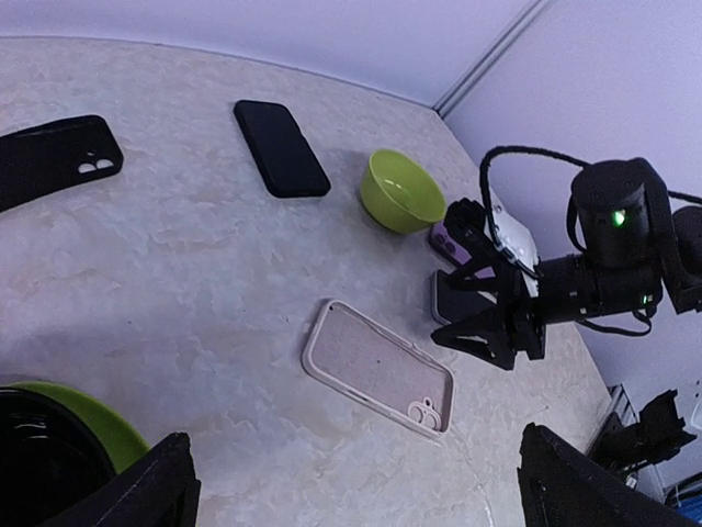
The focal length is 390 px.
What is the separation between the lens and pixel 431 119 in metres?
0.771

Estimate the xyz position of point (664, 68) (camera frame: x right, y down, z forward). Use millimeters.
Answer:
(579, -362, 488)

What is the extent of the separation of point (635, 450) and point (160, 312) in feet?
1.971

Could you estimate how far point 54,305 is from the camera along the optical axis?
20.6cm

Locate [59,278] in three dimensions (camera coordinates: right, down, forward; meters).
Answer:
(-0.205, 0.010, 0.218)

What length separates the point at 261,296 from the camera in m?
0.309

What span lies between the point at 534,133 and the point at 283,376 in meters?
0.716

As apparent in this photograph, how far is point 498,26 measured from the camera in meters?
0.688

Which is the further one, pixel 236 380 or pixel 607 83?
pixel 607 83

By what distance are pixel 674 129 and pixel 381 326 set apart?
25.48 inches

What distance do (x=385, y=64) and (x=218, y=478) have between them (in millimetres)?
722

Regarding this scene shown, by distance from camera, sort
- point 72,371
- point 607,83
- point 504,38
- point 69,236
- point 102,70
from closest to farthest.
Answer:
1. point 72,371
2. point 69,236
3. point 102,70
4. point 607,83
5. point 504,38

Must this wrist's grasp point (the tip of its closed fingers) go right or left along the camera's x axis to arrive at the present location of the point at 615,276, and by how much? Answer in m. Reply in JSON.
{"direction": "right", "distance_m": 0.206}

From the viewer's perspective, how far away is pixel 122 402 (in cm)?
20.4

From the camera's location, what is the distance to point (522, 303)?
28.6 centimetres

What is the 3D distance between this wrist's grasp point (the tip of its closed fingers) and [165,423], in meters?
0.176

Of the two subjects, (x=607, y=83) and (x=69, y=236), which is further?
(x=607, y=83)

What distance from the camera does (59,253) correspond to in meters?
0.226

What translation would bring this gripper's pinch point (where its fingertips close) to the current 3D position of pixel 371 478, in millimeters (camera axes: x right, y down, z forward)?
(13, 114, 174)

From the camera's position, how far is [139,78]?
367 mm

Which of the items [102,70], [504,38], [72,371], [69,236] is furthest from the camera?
[504,38]

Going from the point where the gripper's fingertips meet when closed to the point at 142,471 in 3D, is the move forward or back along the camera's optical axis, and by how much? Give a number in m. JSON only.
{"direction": "back", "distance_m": 0.024}

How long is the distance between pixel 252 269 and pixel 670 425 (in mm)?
553

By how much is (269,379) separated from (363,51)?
0.598 metres

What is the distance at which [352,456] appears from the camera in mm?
272

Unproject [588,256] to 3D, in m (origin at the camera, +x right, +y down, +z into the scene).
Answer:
(0.192, -0.006, 0.275)

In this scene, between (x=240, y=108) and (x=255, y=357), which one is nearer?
(x=255, y=357)
